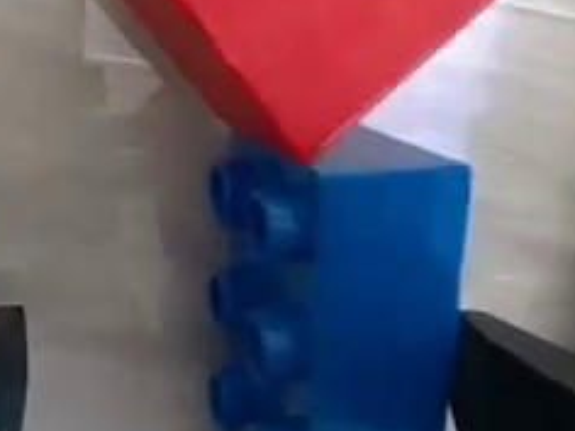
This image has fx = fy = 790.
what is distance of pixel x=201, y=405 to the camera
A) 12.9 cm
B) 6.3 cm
A
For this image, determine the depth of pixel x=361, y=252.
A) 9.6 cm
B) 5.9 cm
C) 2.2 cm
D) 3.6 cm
A
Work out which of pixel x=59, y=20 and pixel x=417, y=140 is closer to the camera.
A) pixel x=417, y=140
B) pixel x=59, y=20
B
